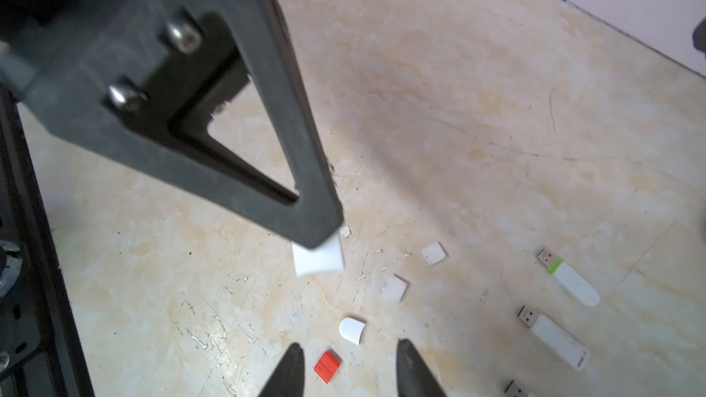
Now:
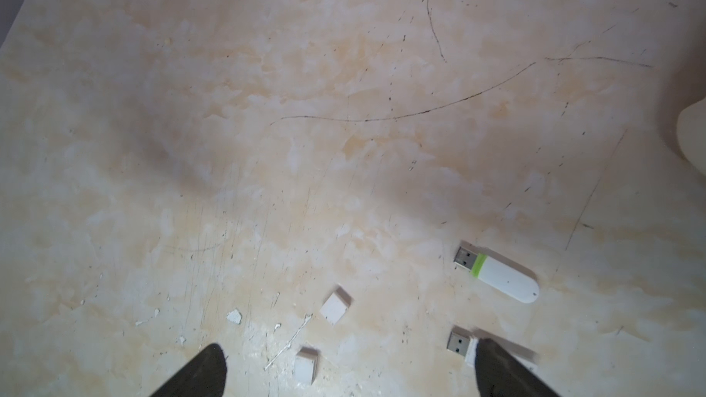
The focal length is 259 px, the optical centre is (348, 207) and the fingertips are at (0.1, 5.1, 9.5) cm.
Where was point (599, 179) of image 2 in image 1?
[652, 245]
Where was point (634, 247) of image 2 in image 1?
[673, 299]
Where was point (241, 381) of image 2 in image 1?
[333, 281]
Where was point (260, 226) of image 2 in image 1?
[388, 177]
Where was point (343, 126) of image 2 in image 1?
[471, 140]
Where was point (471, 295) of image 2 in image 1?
[544, 287]
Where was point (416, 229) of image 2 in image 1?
[510, 226]
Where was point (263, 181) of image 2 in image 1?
[399, 149]
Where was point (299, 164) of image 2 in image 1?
[431, 149]
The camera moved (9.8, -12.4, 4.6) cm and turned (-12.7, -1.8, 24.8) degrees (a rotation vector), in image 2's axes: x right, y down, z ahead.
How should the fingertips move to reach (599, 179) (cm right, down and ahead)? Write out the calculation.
In image 1: (652, 245)
Lens distortion: small
With the camera's turn undone = (652, 245) rotated by (12.7, 1.8, -24.8) degrees = (662, 45)
Disparity in y = 45 - 179 = -134 px
Pixels from centre = 45 - 207 = -162 px
Depth = (focal length · move down - pixels from centre · move ahead) / disparity = (259 · (-12.4) - (-162) · 4.6) / (-134) = (-3211.6 - (-745.2)) / (-134) = -2466.4 / (-134) = 18.4 cm
Right of the camera ≈ 17.9 cm
Down from the camera ≈ -1.8 cm
From the fingertips = (right, down, depth) - fingertips = (17.9, -1.8, 18.4) - (0.1, 5.1, 9.5) = (17.8, -6.9, 8.9) cm
Between the fingers? no
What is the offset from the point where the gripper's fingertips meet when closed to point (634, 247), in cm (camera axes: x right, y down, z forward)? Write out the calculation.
In image 1: (673, 299)
Lens distortion: small
With the camera's turn undone = (673, 299) rotated by (12.7, 1.8, -24.8) degrees = (694, 92)
Disparity in y = 92 - 247 = -155 px
Pixels from centre = 92 - 207 = -115 px
Depth = (focal length · move down - pixels from centre · move ahead) / disparity = (259 · (-12.4) - (-115) · 4.6) / (-155) = (-3211.6 - (-529)) / (-155) = -2682.6 / (-155) = 17.3 cm
Right of the camera ≈ 19.2 cm
Down from the camera ≈ 2.5 cm
From the fingertips = (right, down, depth) - fingertips = (19.2, 2.5, 17.3) - (0.1, 5.1, 9.5) = (19.1, -2.6, 7.8) cm
Between the fingers? no
